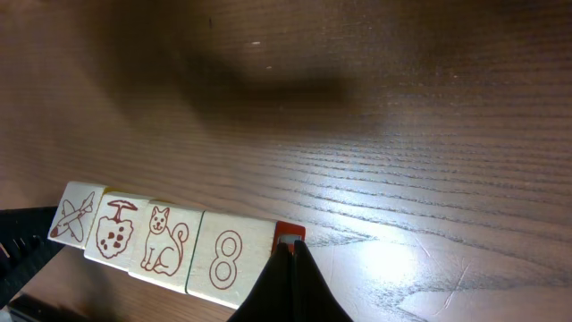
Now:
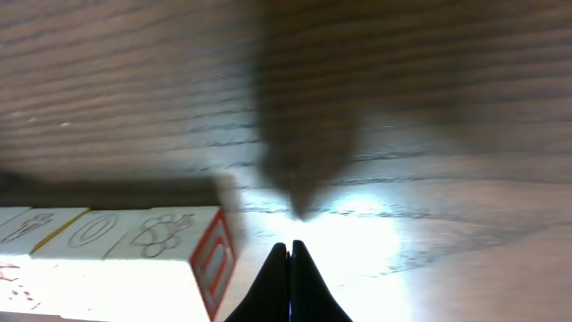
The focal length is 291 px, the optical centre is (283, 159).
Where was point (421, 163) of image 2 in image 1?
[516, 221]
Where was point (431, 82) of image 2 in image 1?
[531, 177]
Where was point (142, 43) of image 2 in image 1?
[363, 123]
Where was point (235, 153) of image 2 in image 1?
[397, 190]
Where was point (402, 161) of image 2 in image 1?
[504, 217]
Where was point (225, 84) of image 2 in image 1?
[405, 153]
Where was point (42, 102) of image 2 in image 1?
[289, 138]
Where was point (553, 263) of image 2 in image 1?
out of view
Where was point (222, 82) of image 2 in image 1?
[403, 151]
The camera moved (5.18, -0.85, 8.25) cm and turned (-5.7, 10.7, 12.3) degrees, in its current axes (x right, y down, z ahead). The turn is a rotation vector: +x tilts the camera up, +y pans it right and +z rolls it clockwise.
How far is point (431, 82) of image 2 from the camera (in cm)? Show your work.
Match in image 1: (531, 177)
Lens distortion: small
Corrected for the turn = (531, 177) rotated by (5.7, -10.7, -12.3) degrees = (446, 106)
Disparity in y = 106 - 82 = 24 px
Pixels from centre = 106 - 159 = -53 px
Depth = (focal length · move down - pixels from centre · move ahead) / disparity = (291 · (-0.85) - (-53) · 8.25) / 24 = (-247.35 - (-437.25)) / 24 = 189.9 / 24 = 7.9 cm
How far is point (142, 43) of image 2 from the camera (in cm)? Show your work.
Match in image 1: (363, 123)
Lens distortion: small
Corrected for the turn = (363, 123) rotated by (5.7, -10.7, -12.3) degrees = (296, 84)
Disparity in x = 296 - 142 = 154 px
Pixels from centre = 296 - 283 = 13 px
Depth = (focal length · move right - pixels from centre · move ahead) / disparity = (291 · 5.18 - 13 · 8.25) / 154 = (1507.38 - 107.25) / 154 = 1400.13 / 154 = 9.1 cm
